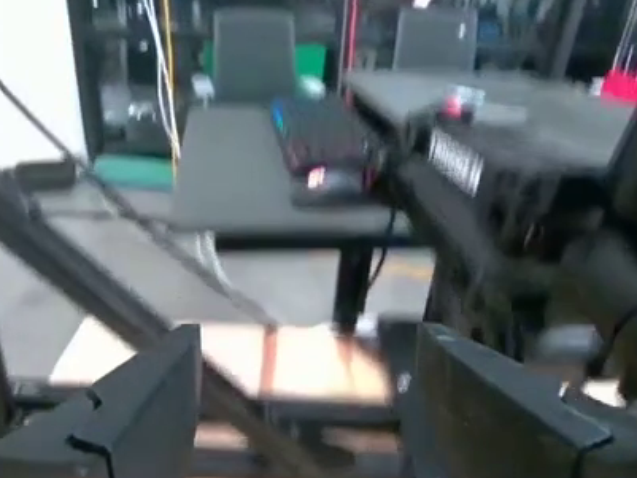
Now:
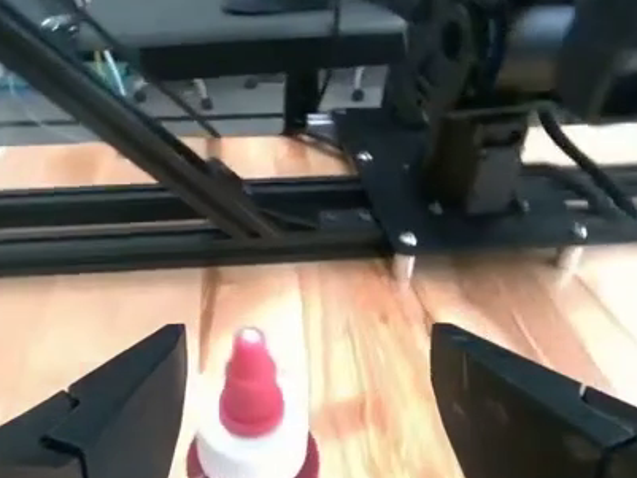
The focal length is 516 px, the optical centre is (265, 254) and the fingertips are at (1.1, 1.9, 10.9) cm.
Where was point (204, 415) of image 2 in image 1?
out of view
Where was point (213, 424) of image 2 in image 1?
out of view
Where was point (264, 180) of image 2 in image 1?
[307, 400]
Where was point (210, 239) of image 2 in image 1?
[254, 465]
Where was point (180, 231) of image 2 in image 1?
[227, 453]
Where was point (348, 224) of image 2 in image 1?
[380, 465]
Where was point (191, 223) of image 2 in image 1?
[237, 446]
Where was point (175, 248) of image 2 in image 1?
[223, 471]
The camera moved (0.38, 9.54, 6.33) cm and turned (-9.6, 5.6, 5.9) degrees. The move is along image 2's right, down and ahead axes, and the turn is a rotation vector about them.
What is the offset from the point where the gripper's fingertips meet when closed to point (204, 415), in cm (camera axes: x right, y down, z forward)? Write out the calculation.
In image 1: out of view, so can't triangulate
Depth ≈ 11.9 cm
Right of the camera = (x - centre x) · depth / focal length = (204 - 265) · 11.9 / 516 = -1.4 cm
Down from the camera = (y - centre y) · depth / focal length = (415 - 254) · 11.9 / 516 = 3.7 cm
From the fingertips = (right, down, depth) - fingertips = (-1.4, 3.7, 11.9) - (1.1, 1.9, 10.9) = (-2.5, 1.8, 1.0) cm
Would the fingertips close on that exact spot? no
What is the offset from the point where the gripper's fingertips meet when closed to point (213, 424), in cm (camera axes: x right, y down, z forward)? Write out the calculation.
In image 1: out of view, so can't triangulate
Depth ≈ 11.7 cm
Right of the camera = (x - centre x) · depth / focal length = (213 - 265) · 11.7 / 516 = -1.2 cm
Down from the camera = (y - centre y) · depth / focal length = (424 - 254) · 11.7 / 516 = 3.9 cm
From the fingertips = (right, down, depth) - fingertips = (-1.2, 3.9, 11.7) - (1.1, 1.9, 10.9) = (-2.3, 2.0, 0.8) cm
Would the fingertips close on that exact spot? no
